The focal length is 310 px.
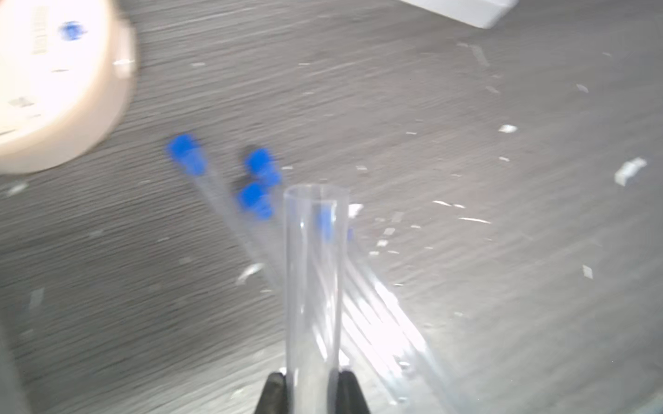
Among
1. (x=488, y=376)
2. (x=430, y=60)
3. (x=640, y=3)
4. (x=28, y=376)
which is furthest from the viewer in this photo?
(x=640, y=3)

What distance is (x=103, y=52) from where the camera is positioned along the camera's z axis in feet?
0.485

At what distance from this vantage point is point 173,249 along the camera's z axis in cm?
17.2

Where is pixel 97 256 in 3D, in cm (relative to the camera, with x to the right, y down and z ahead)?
(-13.0, 2.6, 16.0)

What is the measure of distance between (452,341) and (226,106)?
0.672 feet

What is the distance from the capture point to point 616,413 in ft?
0.781

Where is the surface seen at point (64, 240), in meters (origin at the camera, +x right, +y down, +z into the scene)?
(-0.146, 0.017, 0.156)

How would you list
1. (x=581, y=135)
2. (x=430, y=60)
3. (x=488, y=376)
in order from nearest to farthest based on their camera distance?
(x=488, y=376) → (x=430, y=60) → (x=581, y=135)

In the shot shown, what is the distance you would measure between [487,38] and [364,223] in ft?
0.570

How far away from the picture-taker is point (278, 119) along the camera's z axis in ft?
0.661

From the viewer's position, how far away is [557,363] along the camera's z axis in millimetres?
231

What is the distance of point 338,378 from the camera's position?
8.6cm

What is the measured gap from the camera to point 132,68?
0.568 feet

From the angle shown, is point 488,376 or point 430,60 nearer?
point 488,376

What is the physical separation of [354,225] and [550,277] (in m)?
0.151

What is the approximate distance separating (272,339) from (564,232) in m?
0.226

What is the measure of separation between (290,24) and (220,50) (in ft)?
0.168

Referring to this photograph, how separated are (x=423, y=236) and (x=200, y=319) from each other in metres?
0.151

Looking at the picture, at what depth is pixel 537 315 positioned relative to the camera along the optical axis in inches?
9.16

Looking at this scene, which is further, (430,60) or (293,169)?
(430,60)

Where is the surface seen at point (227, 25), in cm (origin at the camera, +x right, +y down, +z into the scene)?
(-6.8, -11.0, 20.0)

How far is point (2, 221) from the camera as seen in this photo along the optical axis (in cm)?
14.9

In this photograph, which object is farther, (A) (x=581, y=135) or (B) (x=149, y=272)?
(A) (x=581, y=135)
